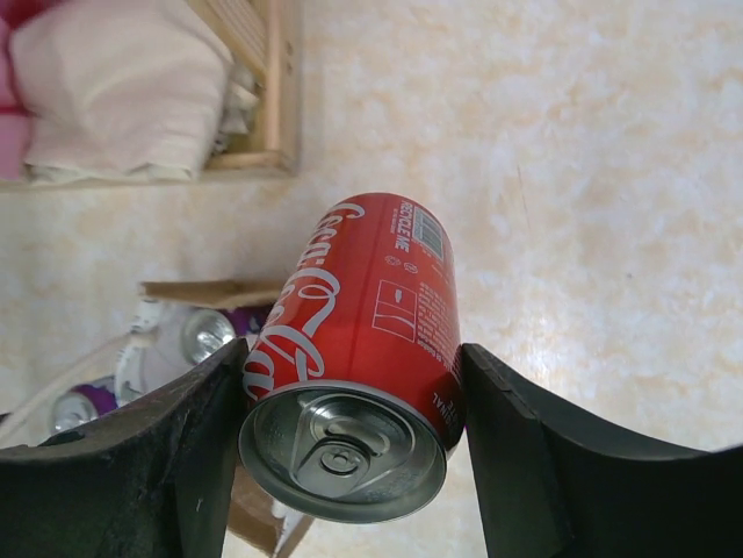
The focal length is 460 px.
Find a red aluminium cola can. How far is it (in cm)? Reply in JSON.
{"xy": [352, 430], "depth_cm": 11.3}
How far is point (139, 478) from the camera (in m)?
0.067
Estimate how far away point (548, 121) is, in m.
0.459
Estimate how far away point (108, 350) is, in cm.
35.1
